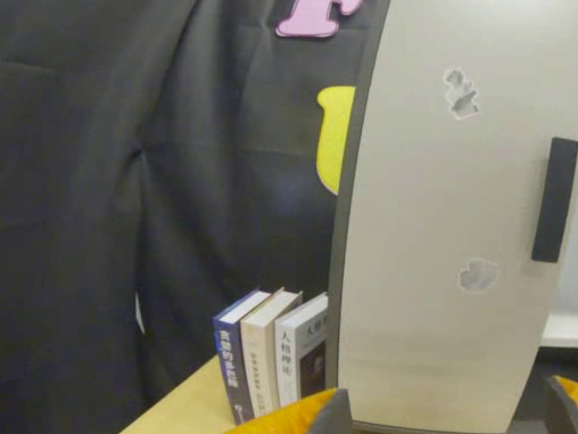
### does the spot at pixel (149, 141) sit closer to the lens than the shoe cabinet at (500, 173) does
No.

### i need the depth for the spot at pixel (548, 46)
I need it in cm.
Depth: 27.5 centimetres.

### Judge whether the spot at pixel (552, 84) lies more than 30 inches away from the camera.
No.

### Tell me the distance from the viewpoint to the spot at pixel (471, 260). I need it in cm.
Estimated at 34.7 centimetres.

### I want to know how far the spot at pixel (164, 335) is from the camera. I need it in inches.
Its depth is about 38.2 inches.

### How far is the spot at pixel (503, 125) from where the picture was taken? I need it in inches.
It's roughly 12.2 inches from the lens.

